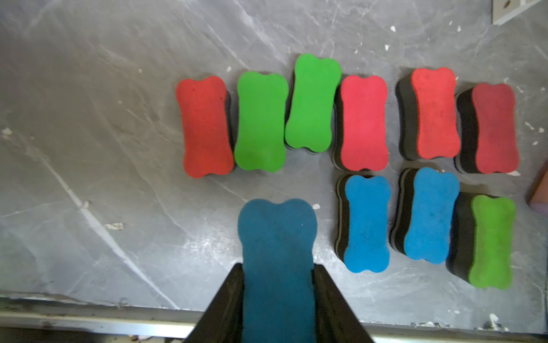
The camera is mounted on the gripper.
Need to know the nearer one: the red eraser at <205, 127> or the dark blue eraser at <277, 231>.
dark blue eraser

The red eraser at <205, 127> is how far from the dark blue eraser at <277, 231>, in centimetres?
9.5

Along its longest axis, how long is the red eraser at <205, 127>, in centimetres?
6.7

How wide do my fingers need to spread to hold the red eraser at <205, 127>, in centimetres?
3.3

